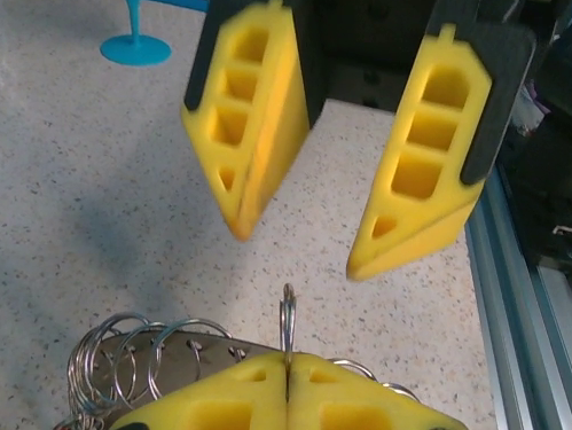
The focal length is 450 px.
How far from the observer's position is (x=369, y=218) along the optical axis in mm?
112

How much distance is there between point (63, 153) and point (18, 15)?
281 mm

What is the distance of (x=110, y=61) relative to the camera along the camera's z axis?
18.37 inches

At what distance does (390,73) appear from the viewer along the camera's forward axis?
156mm

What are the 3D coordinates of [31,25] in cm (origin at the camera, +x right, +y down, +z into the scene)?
(-28.9, -21.5, 49.9)

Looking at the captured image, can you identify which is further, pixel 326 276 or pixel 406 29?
pixel 326 276

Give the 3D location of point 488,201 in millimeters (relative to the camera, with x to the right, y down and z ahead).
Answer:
(178, -12, 393)

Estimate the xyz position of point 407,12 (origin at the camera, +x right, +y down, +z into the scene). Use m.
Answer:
(0.036, -0.061, 0.133)

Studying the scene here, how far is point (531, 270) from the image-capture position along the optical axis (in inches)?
13.31

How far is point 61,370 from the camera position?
228 millimetres

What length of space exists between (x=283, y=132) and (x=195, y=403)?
0.290ft

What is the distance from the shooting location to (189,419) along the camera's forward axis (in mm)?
69

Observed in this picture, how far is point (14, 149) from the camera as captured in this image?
0.344m

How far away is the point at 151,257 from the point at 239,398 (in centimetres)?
23.2

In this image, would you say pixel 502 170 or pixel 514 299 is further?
pixel 502 170

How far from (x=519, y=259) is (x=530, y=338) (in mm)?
72

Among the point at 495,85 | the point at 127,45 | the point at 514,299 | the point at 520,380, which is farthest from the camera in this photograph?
the point at 127,45

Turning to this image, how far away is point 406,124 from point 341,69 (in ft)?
0.199

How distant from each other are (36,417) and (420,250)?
20.0 centimetres

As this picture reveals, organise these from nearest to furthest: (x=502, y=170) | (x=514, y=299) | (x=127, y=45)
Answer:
(x=514, y=299) < (x=502, y=170) < (x=127, y=45)

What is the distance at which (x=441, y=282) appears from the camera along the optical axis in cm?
31.3

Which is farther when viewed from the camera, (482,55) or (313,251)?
(313,251)

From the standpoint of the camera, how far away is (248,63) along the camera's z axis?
12.5cm
